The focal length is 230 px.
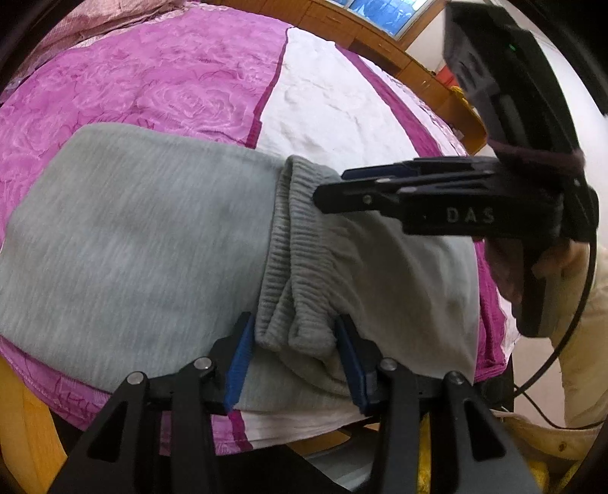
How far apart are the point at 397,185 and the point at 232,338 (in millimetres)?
104

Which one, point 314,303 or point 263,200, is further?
point 263,200

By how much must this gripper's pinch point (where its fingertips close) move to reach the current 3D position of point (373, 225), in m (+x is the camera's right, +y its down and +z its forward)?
(0.049, -0.056, 0.005)

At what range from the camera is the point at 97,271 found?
0.078 meters

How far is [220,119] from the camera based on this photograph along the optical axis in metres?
0.162

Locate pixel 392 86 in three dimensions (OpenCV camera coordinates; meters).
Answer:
(0.453, -0.795, 0.777)

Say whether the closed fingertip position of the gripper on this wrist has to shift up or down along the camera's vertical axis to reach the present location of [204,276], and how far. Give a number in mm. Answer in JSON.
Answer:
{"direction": "up", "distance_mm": 27}

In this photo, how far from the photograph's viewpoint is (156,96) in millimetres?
143

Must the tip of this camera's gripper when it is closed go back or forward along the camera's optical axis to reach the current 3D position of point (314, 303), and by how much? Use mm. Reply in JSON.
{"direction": "back", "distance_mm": 20}

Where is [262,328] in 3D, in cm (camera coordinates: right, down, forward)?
(-1.5, 3.3, 10.8)

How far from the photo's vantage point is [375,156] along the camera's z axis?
0.840 feet

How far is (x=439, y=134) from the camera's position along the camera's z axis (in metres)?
0.610

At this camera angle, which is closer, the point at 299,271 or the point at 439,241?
the point at 299,271

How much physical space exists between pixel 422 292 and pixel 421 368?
0.058 meters

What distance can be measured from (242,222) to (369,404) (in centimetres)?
10.5

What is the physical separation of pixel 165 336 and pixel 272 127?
0.185m

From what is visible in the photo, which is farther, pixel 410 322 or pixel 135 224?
pixel 410 322

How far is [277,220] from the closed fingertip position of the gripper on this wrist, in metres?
0.058

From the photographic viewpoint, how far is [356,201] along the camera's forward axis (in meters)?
0.123

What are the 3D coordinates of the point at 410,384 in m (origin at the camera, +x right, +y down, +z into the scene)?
(0.038, 0.041, 0.062)

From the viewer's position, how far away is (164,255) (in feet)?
0.322

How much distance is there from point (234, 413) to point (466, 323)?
19.7 cm

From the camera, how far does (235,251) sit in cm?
11.6

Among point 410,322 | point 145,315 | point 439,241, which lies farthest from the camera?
point 439,241

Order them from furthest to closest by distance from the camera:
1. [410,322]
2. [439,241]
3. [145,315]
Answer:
[439,241] → [410,322] → [145,315]

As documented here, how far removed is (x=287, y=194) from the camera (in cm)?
14.2

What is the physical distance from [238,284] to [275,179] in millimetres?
78
